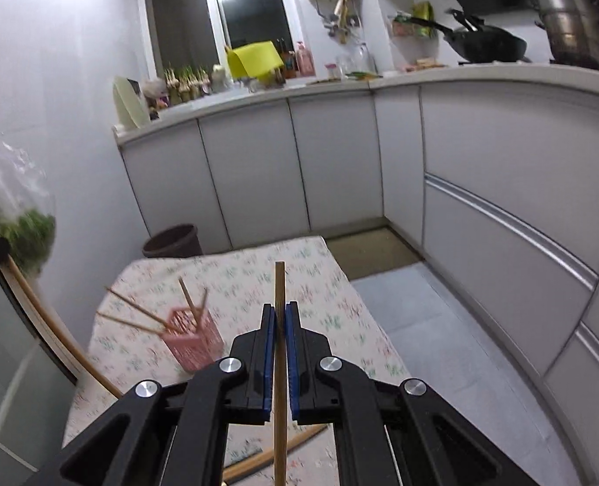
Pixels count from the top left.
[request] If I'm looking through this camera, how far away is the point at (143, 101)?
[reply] approximately 1.253 metres
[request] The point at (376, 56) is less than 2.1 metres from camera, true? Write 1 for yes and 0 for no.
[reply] 1
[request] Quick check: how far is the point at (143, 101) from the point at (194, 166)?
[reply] approximately 0.703 metres
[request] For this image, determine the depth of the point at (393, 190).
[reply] approximately 1.190 metres
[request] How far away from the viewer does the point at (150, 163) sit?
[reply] approximately 1.053 metres
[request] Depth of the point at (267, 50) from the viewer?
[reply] approximately 1.176 metres
